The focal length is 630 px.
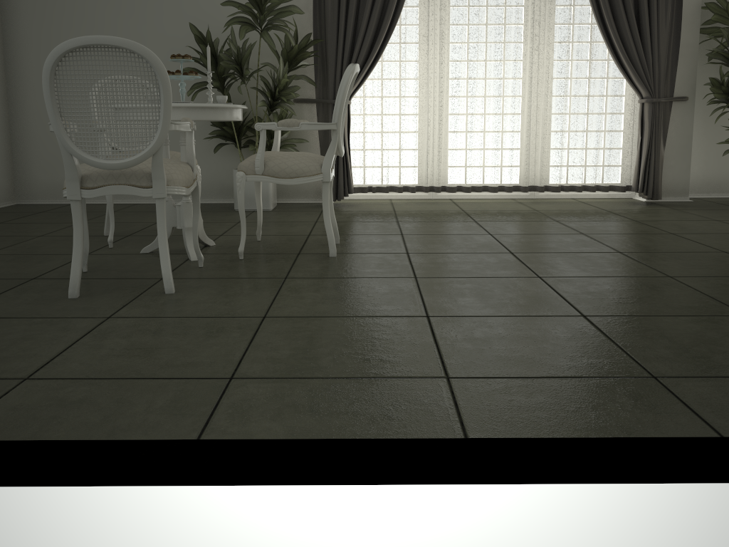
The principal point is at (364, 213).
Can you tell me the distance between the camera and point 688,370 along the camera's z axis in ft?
5.99

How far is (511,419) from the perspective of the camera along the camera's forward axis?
153 cm

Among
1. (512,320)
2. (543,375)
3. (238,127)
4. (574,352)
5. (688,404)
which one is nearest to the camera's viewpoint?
(688,404)

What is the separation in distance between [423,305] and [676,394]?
40.7 inches

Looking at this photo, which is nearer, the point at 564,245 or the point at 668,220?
the point at 564,245

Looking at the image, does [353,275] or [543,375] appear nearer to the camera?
[543,375]

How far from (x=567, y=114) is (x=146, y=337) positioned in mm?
4742

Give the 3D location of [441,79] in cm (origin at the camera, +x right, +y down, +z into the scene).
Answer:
(70, -123, 573)

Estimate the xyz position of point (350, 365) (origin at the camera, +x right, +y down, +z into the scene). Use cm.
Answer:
(-4, 45, 188)

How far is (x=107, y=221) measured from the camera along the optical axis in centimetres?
417

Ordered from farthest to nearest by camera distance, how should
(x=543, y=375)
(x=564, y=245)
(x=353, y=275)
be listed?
(x=564, y=245) → (x=353, y=275) → (x=543, y=375)

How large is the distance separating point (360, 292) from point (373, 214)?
2.48 metres

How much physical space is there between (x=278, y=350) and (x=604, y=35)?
4699mm

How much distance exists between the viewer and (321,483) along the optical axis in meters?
1.43

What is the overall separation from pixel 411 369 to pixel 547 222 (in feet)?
10.1

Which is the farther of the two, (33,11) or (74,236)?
(33,11)

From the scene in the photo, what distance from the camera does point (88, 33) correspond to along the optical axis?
5781 millimetres

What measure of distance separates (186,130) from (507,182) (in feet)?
12.3

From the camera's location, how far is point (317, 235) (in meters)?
4.15

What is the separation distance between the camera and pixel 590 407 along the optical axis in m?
1.59

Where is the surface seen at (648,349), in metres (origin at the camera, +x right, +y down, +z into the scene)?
(0.90, 0.43, 2.00)

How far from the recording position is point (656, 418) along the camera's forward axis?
153 cm

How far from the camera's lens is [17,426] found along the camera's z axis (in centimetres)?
151
